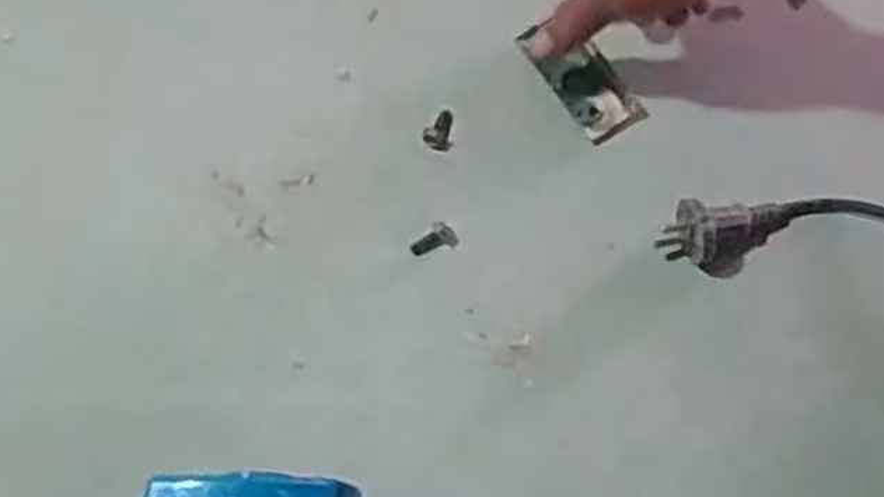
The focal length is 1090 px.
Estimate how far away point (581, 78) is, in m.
0.62
